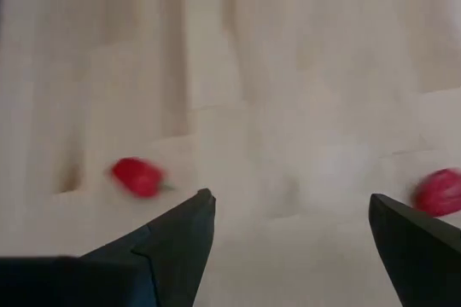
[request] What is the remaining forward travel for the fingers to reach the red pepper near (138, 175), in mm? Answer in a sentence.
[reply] Depth-wise, along the approach, the red pepper near (138, 175) lies in front of the fingers by 80mm.
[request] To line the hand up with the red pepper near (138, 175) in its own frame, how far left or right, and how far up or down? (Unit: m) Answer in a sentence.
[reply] To center the red pepper near (138, 175) on the tool axis, the gripper moves 0.104m to the left and 0.026m down.
